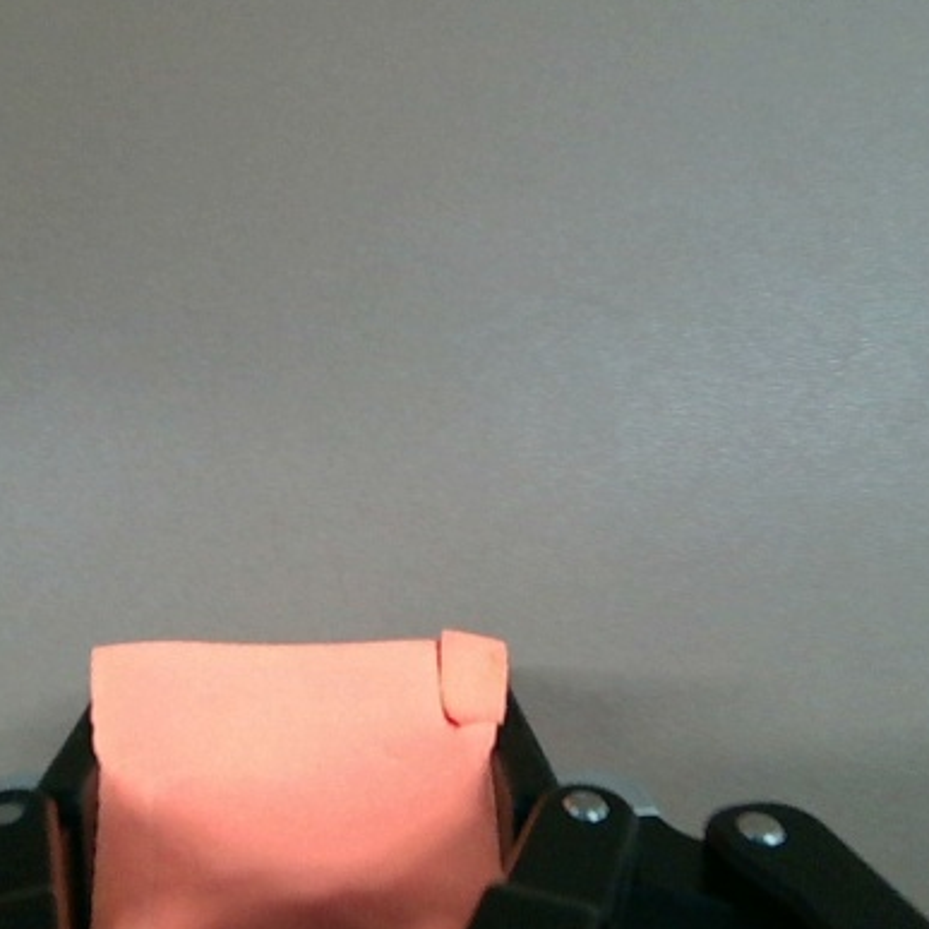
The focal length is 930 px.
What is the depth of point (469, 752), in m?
0.12
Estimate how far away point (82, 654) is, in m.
0.21
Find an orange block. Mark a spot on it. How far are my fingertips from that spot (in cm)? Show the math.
Where the fingertips would meet: at (309, 714), depth: about 16.4 cm
Orange block: at (298, 790), depth: about 12.1 cm
Forward = object depth - fingertip depth = 12.1 - 16.4 = -4.3 cm
Right of the fingertips: about 0.1 cm
Down from the fingertips: about -0.6 cm
Total distance = sqrt(forward^2 + right^2 + down^2) = sqrt((-4.3)^2 + 0.1^2 + (-0.6)^2) = 4.3 cm
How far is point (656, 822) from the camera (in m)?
0.12
